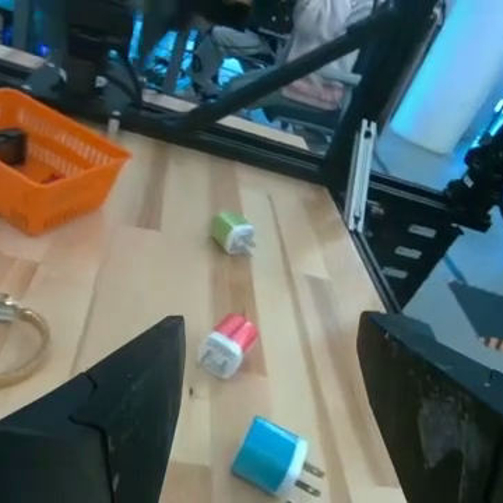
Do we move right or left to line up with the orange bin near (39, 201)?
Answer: left
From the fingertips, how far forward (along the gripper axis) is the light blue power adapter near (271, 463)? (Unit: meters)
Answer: 0.095 meters
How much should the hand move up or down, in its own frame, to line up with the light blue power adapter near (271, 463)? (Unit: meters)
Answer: down 0.134 meters
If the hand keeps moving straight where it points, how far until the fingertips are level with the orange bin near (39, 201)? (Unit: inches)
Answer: 9.3 inches
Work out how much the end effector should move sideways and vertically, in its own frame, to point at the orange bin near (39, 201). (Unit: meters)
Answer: left 0.160 meters / down 0.023 meters
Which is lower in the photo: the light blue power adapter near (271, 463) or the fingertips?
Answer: the light blue power adapter near (271, 463)
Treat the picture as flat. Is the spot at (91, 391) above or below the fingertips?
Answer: below
